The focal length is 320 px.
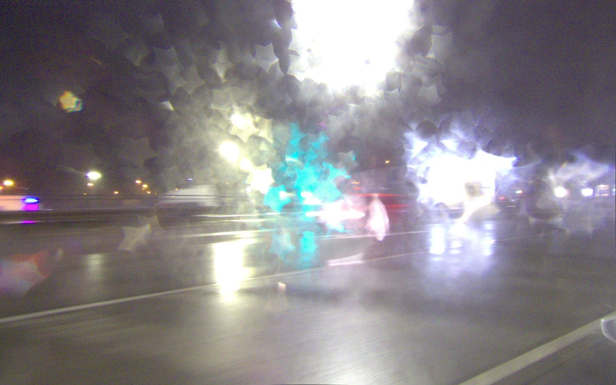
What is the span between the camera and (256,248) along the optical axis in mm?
7849

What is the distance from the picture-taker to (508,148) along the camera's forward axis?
25653 millimetres

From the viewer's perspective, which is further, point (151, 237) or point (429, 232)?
point (429, 232)

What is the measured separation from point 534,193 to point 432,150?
63.3ft

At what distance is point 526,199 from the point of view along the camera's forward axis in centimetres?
2536

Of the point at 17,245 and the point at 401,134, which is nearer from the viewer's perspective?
the point at 17,245

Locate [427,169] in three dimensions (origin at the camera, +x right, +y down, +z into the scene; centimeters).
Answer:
(1411, -288, 3816)

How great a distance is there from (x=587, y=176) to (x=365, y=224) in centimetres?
3228

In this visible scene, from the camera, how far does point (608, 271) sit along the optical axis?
6.10m

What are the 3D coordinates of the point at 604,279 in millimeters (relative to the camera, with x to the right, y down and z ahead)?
(5137, 1427, 5518)

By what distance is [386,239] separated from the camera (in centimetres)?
1255

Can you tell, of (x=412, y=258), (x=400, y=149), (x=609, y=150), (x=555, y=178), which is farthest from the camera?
(x=555, y=178)

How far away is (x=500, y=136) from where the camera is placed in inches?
1058

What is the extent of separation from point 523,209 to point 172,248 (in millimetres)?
26212

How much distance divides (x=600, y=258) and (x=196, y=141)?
530 inches

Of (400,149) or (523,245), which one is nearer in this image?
(523,245)

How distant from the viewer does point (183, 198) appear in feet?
54.8

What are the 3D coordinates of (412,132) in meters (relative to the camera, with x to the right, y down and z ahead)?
(6.49, -3.84, 20.04)

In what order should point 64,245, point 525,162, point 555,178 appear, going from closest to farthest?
point 64,245, point 525,162, point 555,178

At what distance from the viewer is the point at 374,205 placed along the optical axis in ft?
40.5

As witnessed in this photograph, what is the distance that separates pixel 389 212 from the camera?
1261cm

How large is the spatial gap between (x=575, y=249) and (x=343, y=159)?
112 ft

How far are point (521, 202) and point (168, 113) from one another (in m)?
26.7
